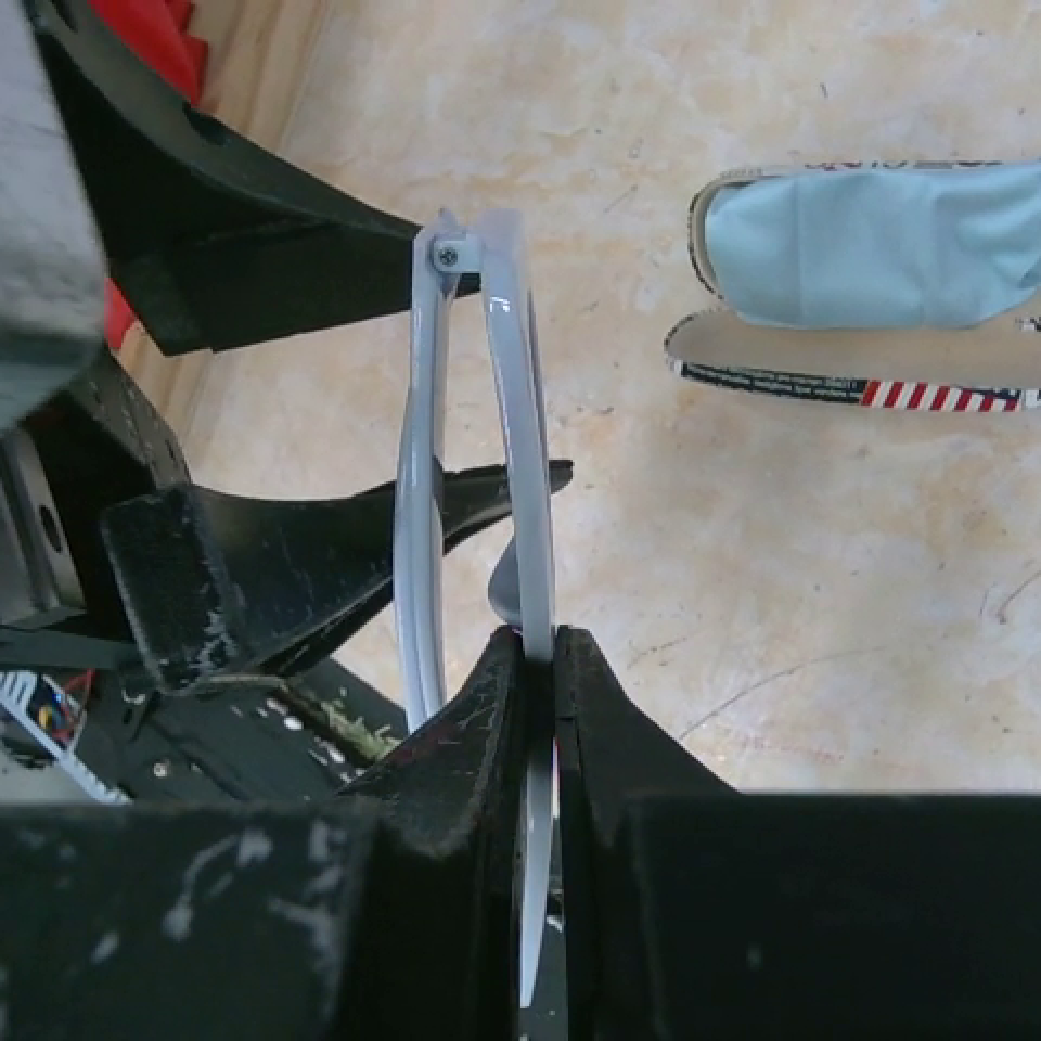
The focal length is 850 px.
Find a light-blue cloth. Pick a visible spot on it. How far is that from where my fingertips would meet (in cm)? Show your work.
Where the fingertips would meet: at (551, 643), depth ≈ 14.9 cm
Light-blue cloth: at (907, 248), depth ≈ 32.7 cm
Forward = object depth - fingertip depth = 32.7 - 14.9 = 17.8 cm
Right of the fingertips ≈ 13.3 cm
Down from the fingertips ≈ -12.8 cm
Total distance = √(forward² + right² + down²) = √(17.8² + 13.3² + (-12.8)²) = 25.6 cm
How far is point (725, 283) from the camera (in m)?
0.369
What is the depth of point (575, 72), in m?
0.437
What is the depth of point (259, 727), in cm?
48.9
